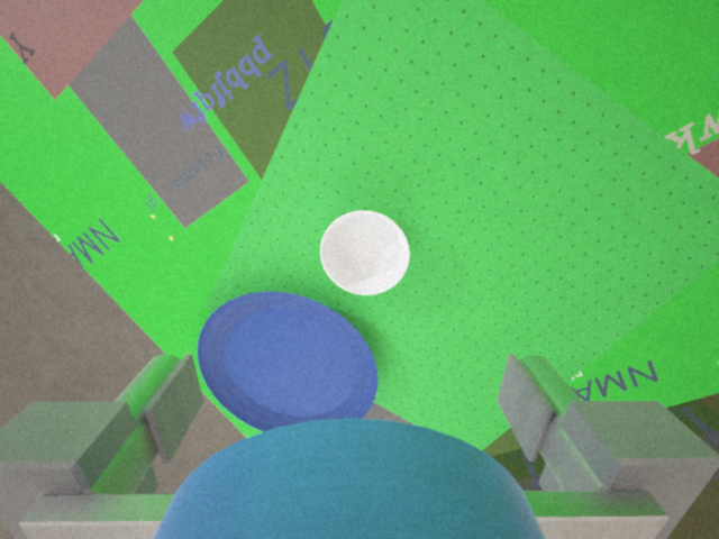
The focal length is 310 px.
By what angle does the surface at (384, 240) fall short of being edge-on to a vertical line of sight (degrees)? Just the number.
90

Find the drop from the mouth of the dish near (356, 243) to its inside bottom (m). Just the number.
0.02

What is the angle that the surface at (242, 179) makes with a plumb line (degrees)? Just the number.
90

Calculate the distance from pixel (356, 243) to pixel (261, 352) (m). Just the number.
0.14

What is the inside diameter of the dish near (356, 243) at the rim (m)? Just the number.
0.06

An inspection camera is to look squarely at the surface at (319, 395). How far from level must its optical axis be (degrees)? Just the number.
90

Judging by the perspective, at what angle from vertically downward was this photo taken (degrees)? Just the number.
24

